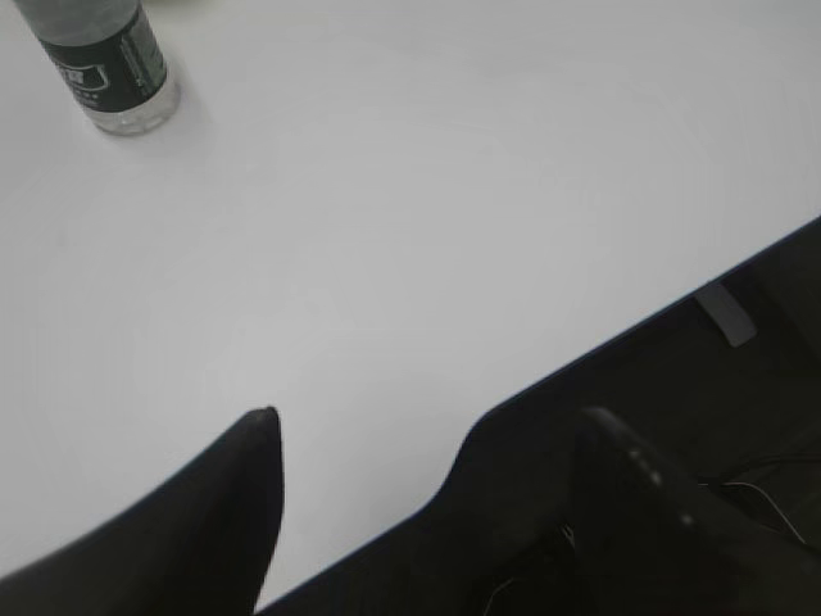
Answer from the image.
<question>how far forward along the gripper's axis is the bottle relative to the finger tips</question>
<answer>Projected onto the approach axis, the distance from the fingertips to the bottle comes to 0.258 m.</answer>
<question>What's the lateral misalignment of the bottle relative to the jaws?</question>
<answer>With respect to the gripper tips, the lateral displacement of the bottle is 0.168 m left.</answer>
